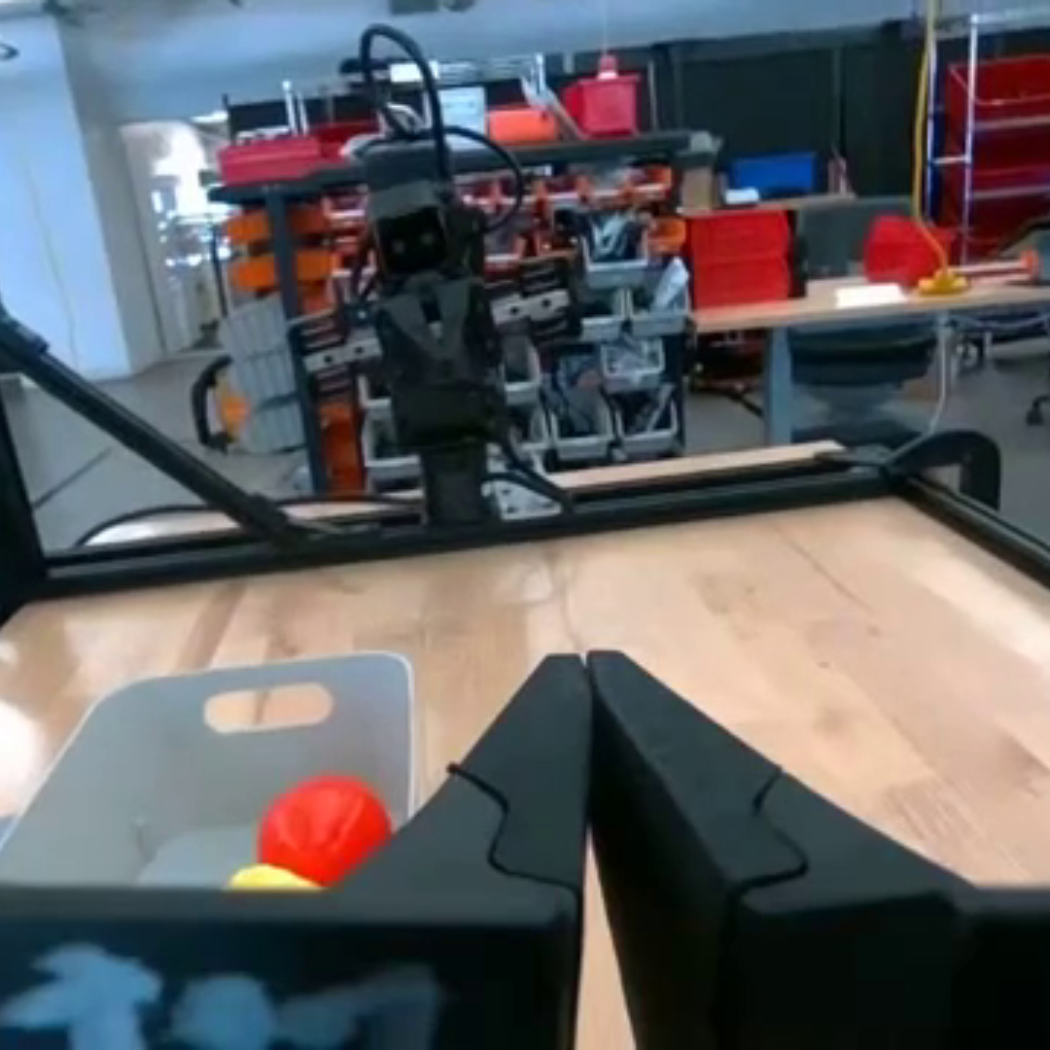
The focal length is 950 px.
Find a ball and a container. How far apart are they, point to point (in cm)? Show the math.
Ball: at (325, 826), depth ≈ 37.3 cm
Container: at (170, 774), depth ≈ 42.0 cm
Offset across the image ≈ 7.8 cm
Depth offset = 42.0 − 37.3 = 4.7 cm
Distance = √(offset across the image² + depth offset²) = √(7.8² + 4.7²) = 9.1 cm
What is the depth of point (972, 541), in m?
0.672
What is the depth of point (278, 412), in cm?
299.8
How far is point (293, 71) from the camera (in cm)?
461.4
